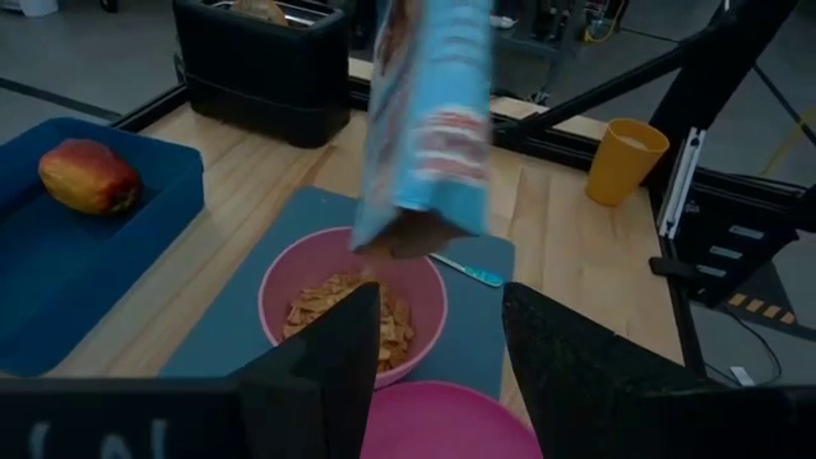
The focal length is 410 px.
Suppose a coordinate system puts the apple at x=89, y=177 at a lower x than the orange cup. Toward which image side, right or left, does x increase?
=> right
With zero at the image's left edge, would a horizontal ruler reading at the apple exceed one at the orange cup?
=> no
